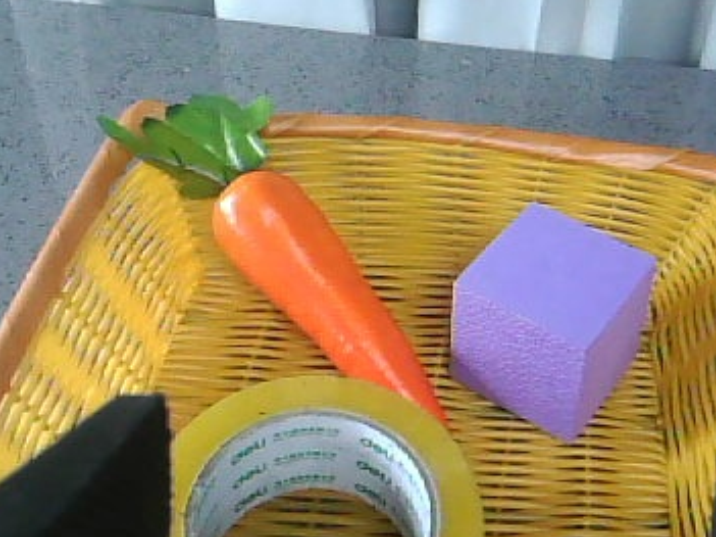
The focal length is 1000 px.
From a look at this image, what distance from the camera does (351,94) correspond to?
1.997 ft

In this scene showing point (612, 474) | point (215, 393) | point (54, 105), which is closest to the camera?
point (612, 474)

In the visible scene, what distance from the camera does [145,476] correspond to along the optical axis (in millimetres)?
109

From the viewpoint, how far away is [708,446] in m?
0.386

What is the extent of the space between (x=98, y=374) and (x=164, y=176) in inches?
3.99

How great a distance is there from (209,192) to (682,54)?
359mm

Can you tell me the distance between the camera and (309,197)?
0.470m

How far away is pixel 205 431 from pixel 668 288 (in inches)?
8.77

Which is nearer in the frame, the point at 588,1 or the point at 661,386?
the point at 661,386

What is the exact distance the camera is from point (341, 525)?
38.9 centimetres

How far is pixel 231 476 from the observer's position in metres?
0.364

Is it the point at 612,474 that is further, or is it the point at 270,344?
the point at 270,344

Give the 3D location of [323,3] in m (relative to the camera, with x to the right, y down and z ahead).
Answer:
(-0.022, -0.171, 0.647)

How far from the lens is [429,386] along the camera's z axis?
0.407m

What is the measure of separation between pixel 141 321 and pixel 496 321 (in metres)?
0.150

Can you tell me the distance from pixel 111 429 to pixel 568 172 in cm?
37.8

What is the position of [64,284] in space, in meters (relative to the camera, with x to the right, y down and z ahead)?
(-0.110, 0.006, 0.392)

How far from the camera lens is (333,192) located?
1.544ft

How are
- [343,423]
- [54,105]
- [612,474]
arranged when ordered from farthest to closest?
[54,105], [612,474], [343,423]

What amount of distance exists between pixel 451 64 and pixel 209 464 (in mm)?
363

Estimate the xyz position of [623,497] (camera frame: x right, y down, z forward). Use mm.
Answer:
(104, 90, 393)

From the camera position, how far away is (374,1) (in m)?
0.652

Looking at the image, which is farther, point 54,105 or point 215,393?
point 54,105
